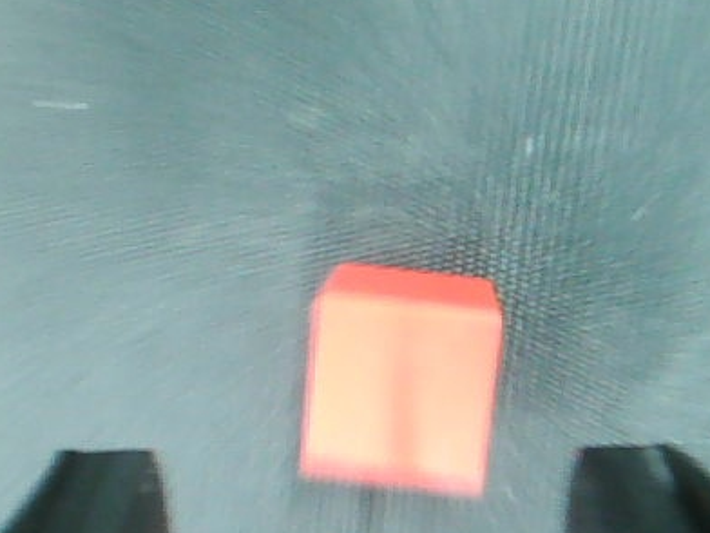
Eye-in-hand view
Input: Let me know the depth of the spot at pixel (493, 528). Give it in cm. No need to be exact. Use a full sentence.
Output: The spot at pixel (493, 528) appears at a camera distance of 21cm.
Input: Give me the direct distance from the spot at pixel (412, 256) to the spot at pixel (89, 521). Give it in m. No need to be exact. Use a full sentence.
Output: A string stretched from the spot at pixel (412, 256) to the spot at pixel (89, 521) would measure 0.11m.
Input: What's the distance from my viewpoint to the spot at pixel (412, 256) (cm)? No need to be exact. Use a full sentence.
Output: The distance from the camera to the spot at pixel (412, 256) is 20cm.
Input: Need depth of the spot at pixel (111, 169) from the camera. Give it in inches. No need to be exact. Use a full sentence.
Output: The z-distance from the camera to the spot at pixel (111, 169) is 8in.
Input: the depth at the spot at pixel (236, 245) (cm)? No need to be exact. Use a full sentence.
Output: Measured from the camera, the spot at pixel (236, 245) is 20cm away.
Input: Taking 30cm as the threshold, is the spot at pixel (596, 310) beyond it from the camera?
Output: no
